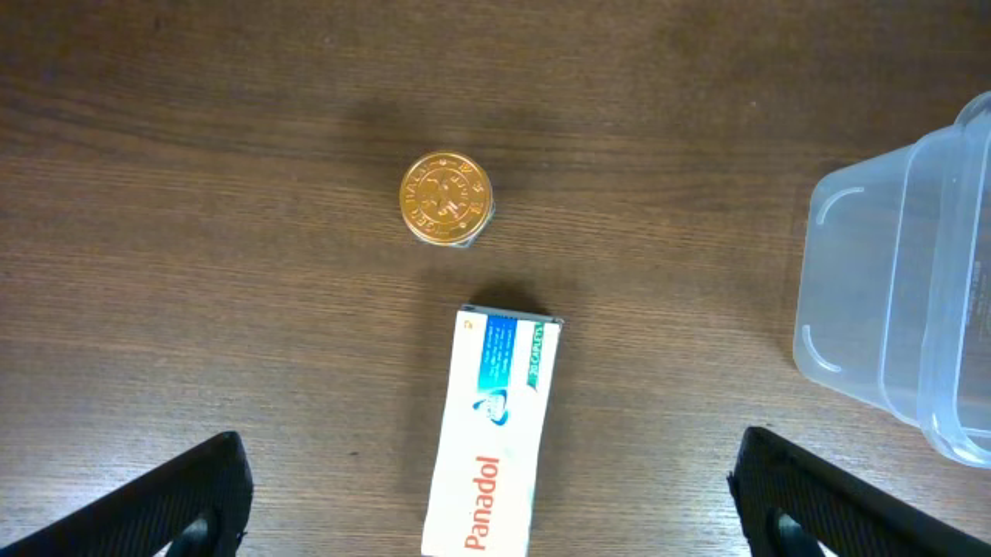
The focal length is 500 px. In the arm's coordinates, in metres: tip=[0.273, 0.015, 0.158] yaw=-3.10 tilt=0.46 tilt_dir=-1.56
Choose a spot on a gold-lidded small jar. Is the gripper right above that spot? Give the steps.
Gold-lidded small jar: pixel (445, 191)
Going straight down, the gripper lands at: (490, 356)
Error right in the picture ≈ -0.020 m
Error up in the picture ≈ 0.073 m
Picture right, in the arm's axes = (cos(yaw), sin(yaw)) = (cos(-3.10), sin(-3.10)) = (-0.999, -0.042)
Picture up, in the arm's axes = (-sin(yaw), cos(yaw)) = (0.042, -0.999)
Move = error right × picture right + error up × picture up = -0.020 × (-0.999, -0.042) + 0.073 × (0.042, -0.999) = (0.023, -0.072) m
Goal = tip + move = (0.273, 0.015) + (0.023, -0.072) = (0.296, -0.057) m
Distance to move = √(0.023² + (-0.072)²) = 0.076 m
Lined up (within 0.02 m)? 0.076 ≥ 0.02, so no
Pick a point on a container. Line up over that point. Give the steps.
Container: pixel (892, 319)
Going straight down, the gripper lands at: (490, 356)
Error right in the picture ≈ 0.163 m
Error up in the picture ≈ 0.021 m
Picture right, in the arm's axes = (cos(yaw), sin(yaw)) = (cos(-3.10), sin(-3.10)) = (-0.999, -0.042)
Picture up, in the arm's axes = (-sin(yaw), cos(yaw)) = (0.042, -0.999)
Move = error right × picture right + error up × picture up = 0.163 × (-0.999, -0.042) + 0.021 × (0.042, -0.999) = (-0.162, -0.028) m
Goal = tip + move = (0.273, 0.015) + (-0.162, -0.028) = (0.111, -0.013) m
Distance to move = √((-0.162)² + (-0.028)²) = 0.164 m
Lined up already (within 0.02 m)? 0.164 ≥ 0.02, so no
